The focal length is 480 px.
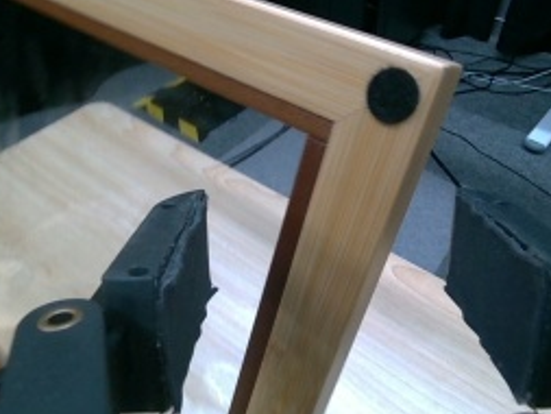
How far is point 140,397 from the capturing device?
0.075 m

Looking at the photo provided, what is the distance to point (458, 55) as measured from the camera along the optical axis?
1873 mm

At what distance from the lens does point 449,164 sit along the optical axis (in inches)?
56.64

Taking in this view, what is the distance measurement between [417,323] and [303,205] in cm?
28.2

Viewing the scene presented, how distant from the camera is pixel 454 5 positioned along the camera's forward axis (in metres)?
1.879

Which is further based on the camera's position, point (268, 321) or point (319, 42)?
point (268, 321)

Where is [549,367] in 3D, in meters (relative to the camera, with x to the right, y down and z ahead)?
(0.042, 0.025, 0.072)

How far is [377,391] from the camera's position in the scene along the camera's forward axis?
32.5cm

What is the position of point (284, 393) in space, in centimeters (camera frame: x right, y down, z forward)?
(0.2, 4.8, 12.5)

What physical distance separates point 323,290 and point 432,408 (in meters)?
0.256

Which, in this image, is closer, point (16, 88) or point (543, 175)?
point (16, 88)

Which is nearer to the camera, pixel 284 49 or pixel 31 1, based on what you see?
pixel 284 49

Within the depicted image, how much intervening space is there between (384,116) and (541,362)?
0.052 m

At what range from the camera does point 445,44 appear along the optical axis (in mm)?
1937

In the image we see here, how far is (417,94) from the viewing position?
0.091 m

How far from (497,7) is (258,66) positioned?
83.23 inches

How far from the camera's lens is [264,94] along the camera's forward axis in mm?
88
